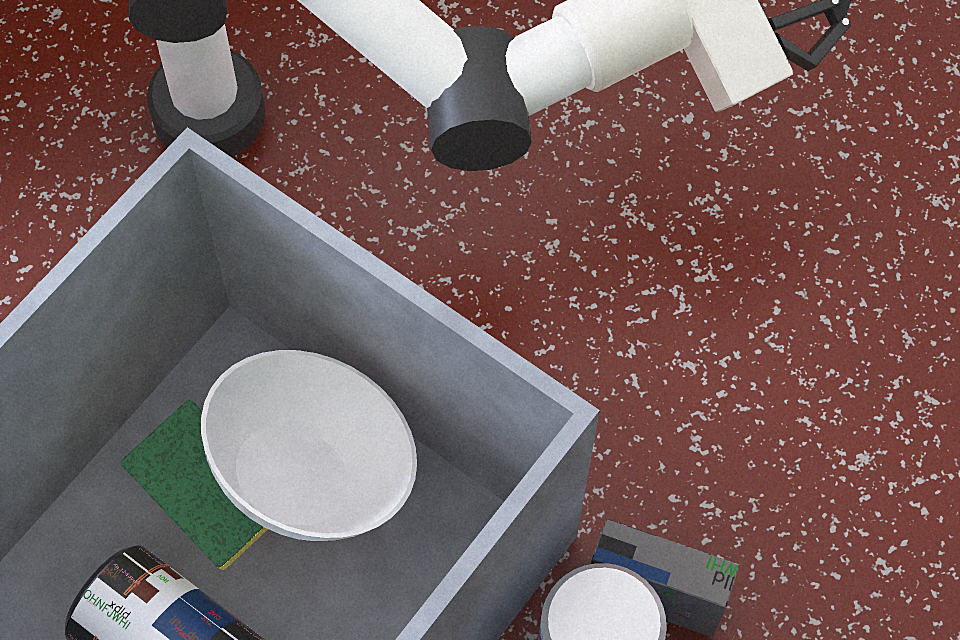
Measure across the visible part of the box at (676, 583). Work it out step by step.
True size: about 8.7 cm
Endpoints: (593, 554), (727, 601)
Size in the image = sqrt((727 - 593)^2 + (601 - 554)^2) = 142 px
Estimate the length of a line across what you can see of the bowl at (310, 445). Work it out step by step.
True size: about 13.0 cm
Endpoints: (204, 445), (414, 445)
Size in the image = 414 - 204 = 210 px
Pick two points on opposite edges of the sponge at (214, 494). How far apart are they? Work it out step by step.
True size: about 9.2 cm
Endpoints: (154, 430), (256, 539)
Size in the image = sqrt((256 - 154)^2 + (539 - 430)^2) = 149 px
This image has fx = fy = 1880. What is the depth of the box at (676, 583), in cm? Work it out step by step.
Depth = focal length * true size / size in the image = 1880 * 8.7 / 142 = 115.2 cm
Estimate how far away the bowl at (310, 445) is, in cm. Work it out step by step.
Depth = focal length * true size / size in the image = 1880 * 13.0 / 210 = 116.4 cm
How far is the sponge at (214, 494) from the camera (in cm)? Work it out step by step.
Depth = focal length * true size / size in the image = 1880 * 9.2 / 149 = 116.1 cm
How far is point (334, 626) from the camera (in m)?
1.21
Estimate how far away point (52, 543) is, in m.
1.23
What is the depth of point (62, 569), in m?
1.23
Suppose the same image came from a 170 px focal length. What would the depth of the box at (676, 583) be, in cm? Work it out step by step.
Depth = focal length * true size / size in the image = 170 * 8.7 / 142 = 10.4 cm
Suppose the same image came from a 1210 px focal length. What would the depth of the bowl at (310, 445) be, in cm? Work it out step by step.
Depth = focal length * true size / size in the image = 1210 * 13.0 / 210 = 74.9 cm
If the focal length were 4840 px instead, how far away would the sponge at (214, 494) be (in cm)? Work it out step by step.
Depth = focal length * true size / size in the image = 4840 * 9.2 / 149 = 298.8 cm
